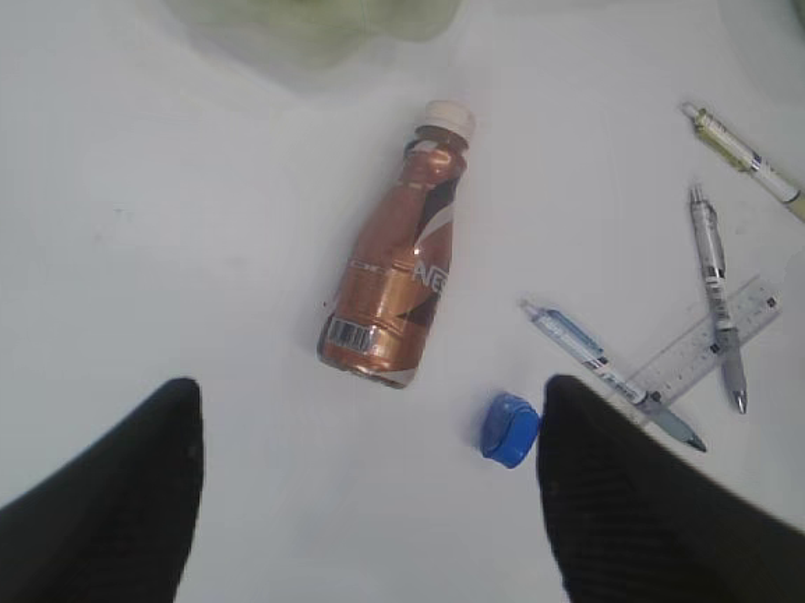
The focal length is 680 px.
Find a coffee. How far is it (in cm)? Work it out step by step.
Position in the image: (395, 275)
Edge pixels: (361, 375), (451, 105)
Size in pixels = √((451 − 361)² + (375 − 105)²) = 285 px
True size ≈ 16.0 cm
Distance from the camera = focal length × true size ÷ size in pixels = 680 × 16.0 ÷ 285 = 38.2 cm
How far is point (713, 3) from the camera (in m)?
0.466
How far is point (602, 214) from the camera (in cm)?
44.3
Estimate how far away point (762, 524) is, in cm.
7.5
